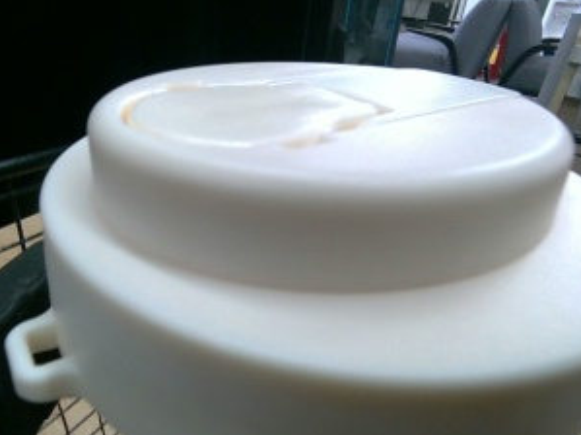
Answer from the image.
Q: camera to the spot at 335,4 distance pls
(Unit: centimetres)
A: 118 cm
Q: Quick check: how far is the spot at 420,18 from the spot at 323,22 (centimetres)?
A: 368 cm
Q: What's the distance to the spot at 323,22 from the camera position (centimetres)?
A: 118 cm
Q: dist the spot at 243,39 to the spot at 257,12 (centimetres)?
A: 9 cm
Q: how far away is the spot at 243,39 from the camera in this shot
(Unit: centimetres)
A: 122 cm
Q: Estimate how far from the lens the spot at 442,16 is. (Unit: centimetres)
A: 423 cm
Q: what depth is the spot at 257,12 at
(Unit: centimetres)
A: 117 cm
